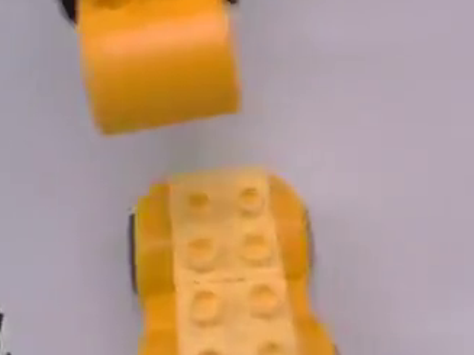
### Is the held block less than 0.1 m from the gripper's fingertips?
Yep.

